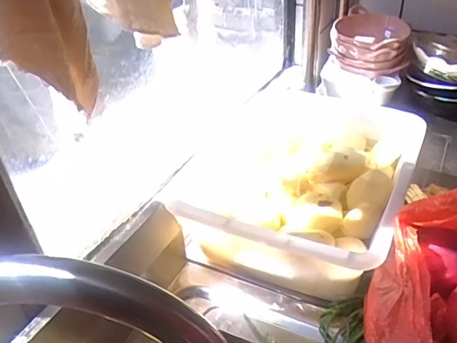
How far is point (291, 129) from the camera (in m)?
0.657
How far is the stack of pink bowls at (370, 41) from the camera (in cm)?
94.4
